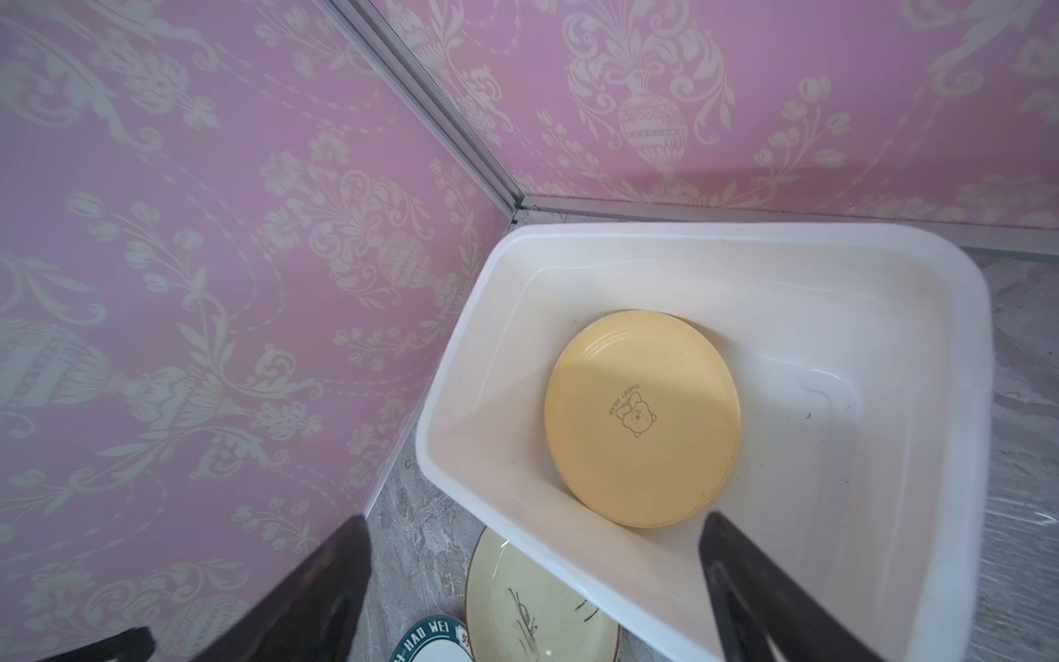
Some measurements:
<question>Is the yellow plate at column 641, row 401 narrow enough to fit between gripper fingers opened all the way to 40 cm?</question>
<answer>Yes</answer>
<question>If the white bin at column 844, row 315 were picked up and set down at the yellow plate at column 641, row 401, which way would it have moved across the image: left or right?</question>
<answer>Left</answer>
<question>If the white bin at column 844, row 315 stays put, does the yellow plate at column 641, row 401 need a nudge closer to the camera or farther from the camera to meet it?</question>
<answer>Closer</answer>
